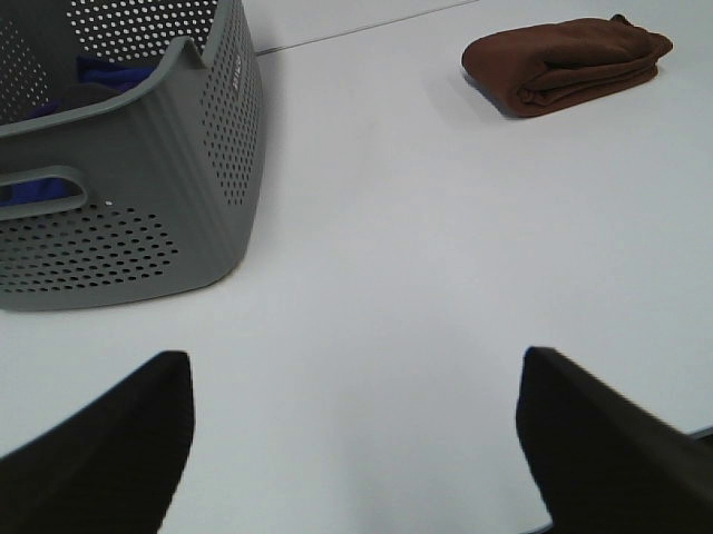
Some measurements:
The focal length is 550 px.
### Range to the basket @ (135, 188) (centimetres)?
31.0 centimetres

### I want to know how far the point at (254, 106) is from the towel @ (568, 61). Measure in centimetres.
25.8 centimetres

### I need the actual distance from the point at (32, 243) to the basket @ (135, 188), not the on-screen one. Measure in centimetres.
8.2 centimetres

### How far into the scene is the point at (403, 445), counting from the camera (centimetres)?
30.3 centimetres

### depth from camera for the point at (32, 243)
Measure in centimetres.
33.5 centimetres

### distance from camera to the towel @ (568, 61) (centimetres)?
45.2 centimetres

### Depth estimate for the point at (640, 240), please. Measure in centimetres.
37.0 centimetres

### In this picture, how far from the camera is the point at (254, 106) (centimetres)?
43.9 centimetres

